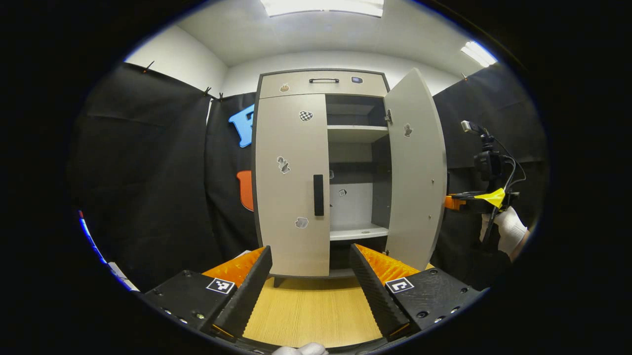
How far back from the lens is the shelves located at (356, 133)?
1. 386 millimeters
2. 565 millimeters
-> 2.
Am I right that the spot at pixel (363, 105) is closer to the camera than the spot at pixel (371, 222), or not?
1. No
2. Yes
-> 2.
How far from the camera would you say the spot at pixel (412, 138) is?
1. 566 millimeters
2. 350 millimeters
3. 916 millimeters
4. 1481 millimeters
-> 2.
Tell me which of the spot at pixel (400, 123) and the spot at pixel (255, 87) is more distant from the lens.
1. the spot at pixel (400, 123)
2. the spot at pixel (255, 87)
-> 2.
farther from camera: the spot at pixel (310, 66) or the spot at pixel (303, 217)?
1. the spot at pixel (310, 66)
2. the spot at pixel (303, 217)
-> 1.
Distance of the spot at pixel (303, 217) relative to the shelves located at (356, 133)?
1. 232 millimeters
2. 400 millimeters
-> 2.
